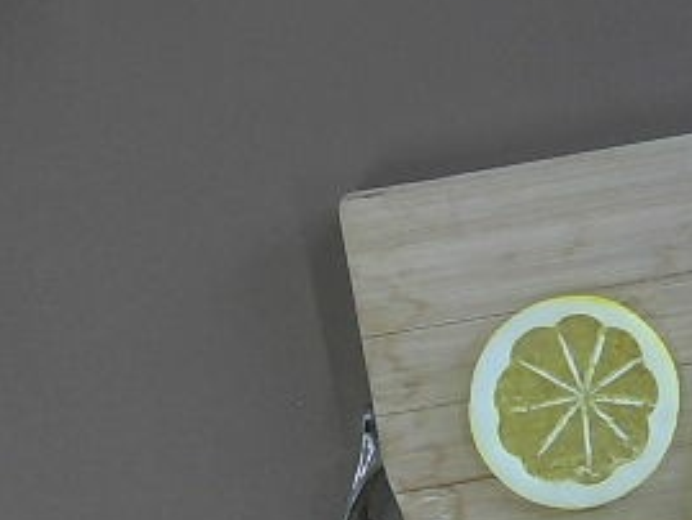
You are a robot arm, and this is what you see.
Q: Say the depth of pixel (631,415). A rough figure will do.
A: 32 cm
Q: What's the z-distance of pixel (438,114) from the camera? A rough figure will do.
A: 35 cm
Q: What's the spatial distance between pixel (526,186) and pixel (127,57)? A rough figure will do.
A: 12 cm
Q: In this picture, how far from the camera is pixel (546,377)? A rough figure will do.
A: 32 cm
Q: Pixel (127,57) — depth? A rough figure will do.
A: 36 cm
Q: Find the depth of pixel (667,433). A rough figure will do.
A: 32 cm
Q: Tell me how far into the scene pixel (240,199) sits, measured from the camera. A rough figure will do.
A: 36 cm
